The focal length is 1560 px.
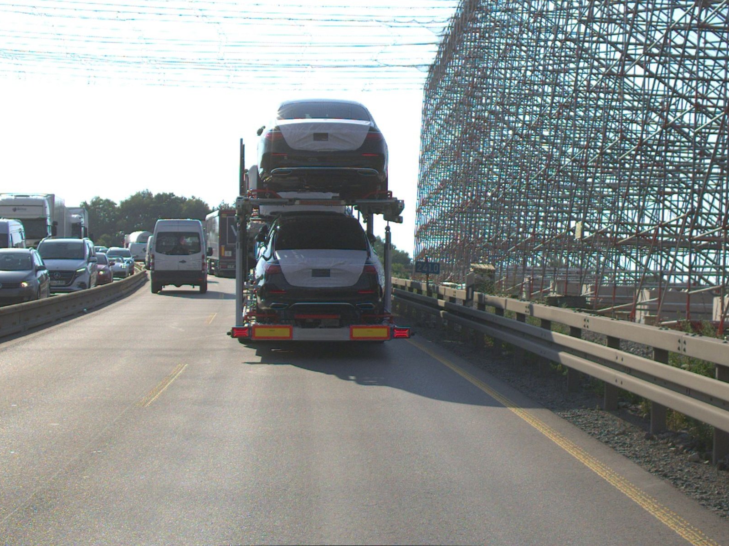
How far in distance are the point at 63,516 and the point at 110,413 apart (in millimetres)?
5690

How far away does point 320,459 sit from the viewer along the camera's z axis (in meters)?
11.5

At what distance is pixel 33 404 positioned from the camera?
15241 millimetres

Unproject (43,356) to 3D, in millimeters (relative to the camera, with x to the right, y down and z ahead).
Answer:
(-4551, 1180, 22052)

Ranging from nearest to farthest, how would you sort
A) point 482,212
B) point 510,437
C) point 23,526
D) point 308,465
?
point 23,526 → point 308,465 → point 510,437 → point 482,212

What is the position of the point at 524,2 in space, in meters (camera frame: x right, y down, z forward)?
(6.70, -11.28, 65.59)

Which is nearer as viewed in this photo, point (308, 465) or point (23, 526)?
point (23, 526)

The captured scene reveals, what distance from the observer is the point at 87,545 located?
8.11 meters

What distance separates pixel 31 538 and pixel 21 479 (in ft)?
6.58

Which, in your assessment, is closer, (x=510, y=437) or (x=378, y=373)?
(x=510, y=437)

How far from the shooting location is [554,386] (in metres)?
17.8

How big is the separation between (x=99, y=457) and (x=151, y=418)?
2.65 meters

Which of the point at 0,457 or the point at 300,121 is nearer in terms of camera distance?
the point at 0,457

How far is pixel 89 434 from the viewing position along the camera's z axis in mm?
12920

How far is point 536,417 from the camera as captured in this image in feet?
48.0

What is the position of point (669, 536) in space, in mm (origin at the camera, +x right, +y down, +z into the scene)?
(1655, 1424, 8499)

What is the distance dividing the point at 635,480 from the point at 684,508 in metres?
1.26

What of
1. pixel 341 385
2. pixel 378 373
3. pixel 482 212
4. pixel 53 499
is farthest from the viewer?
pixel 482 212

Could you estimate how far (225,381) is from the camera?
18211 millimetres

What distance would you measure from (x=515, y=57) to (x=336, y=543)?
6130 centimetres

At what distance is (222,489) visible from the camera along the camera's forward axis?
33.1 feet

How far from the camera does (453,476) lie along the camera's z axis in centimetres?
1078

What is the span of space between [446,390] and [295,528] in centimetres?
882
